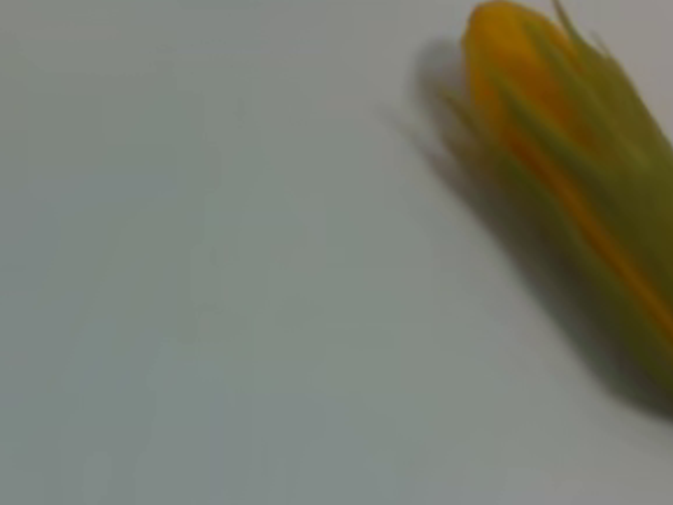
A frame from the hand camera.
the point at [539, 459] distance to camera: 43cm
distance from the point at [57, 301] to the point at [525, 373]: 15cm
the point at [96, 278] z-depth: 47cm
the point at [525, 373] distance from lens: 46cm
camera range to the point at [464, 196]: 51cm
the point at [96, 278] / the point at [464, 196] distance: 13cm
